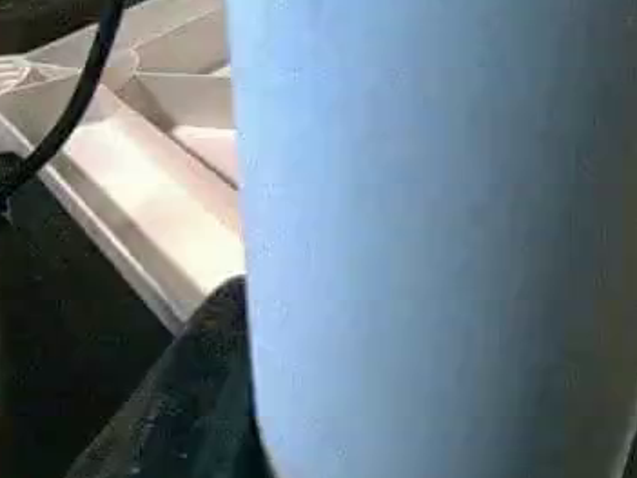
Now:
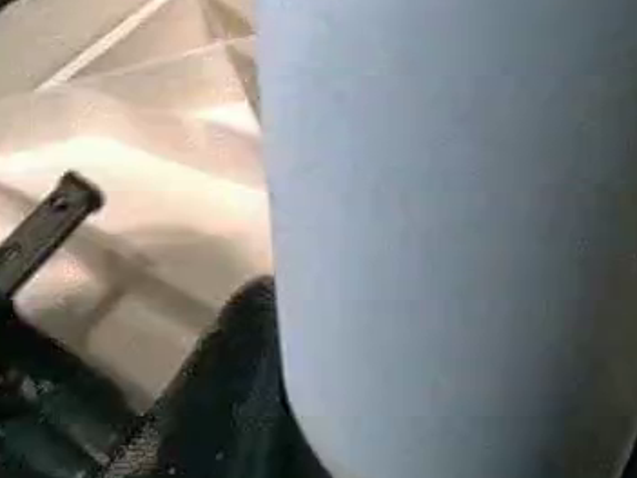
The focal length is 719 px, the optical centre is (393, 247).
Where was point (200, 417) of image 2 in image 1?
on the gripper
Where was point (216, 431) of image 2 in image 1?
on the gripper
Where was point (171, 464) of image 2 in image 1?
on the gripper
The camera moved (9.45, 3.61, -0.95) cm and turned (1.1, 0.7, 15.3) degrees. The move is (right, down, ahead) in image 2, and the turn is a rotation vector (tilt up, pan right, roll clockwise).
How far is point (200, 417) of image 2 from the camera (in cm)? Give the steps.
Match in image 1: it moves with the camera, so can't triangulate
Depth by eye ≈ 6.7 cm
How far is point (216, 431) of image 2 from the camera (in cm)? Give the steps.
Match in image 1: it moves with the camera, so can't triangulate
Depth by eye ≈ 6.5 cm
